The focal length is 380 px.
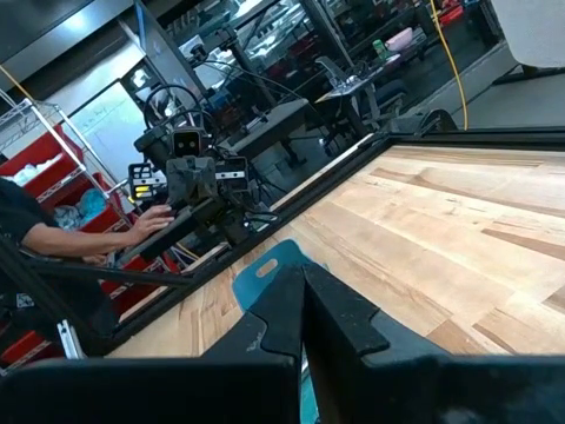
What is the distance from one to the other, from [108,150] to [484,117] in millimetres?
2972

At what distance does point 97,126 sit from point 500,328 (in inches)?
128.81

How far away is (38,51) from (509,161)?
11.650 feet

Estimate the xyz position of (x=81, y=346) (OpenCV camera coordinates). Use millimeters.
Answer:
(-392, 263, 726)

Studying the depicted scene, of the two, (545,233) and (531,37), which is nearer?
(531,37)

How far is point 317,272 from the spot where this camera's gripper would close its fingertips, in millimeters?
14

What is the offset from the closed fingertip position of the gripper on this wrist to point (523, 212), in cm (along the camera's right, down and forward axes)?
(23.2, -1.8, 27.6)

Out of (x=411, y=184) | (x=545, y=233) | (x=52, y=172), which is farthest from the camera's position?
(x=52, y=172)

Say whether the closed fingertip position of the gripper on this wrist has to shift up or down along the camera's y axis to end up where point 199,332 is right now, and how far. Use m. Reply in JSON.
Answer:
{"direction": "down", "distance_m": 0.169}

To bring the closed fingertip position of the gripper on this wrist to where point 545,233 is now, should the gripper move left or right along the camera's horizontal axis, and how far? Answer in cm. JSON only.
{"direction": "right", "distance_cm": 22.7}

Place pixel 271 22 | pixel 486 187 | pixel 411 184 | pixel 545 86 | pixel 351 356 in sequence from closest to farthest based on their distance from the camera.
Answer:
pixel 351 356 → pixel 486 187 → pixel 411 184 → pixel 545 86 → pixel 271 22

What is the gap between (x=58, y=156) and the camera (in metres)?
2.28

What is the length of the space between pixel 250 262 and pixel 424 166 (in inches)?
13.63

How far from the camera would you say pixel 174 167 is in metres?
0.57

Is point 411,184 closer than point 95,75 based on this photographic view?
Yes

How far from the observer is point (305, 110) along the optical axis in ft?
3.97

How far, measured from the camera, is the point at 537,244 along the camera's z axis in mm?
340

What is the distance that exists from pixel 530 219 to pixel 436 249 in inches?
3.60

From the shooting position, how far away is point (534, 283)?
307 millimetres

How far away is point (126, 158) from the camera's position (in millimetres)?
3084

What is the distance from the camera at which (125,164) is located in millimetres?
3086

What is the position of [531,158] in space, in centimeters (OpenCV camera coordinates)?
(29.3, -6.3, 45.7)

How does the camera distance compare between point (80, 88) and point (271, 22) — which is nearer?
point (80, 88)

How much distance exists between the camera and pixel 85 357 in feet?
2.33

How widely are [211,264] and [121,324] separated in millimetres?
241

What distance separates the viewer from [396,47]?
256.2cm

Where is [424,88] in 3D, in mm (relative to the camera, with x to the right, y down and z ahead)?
(1333, -1161, 3636)
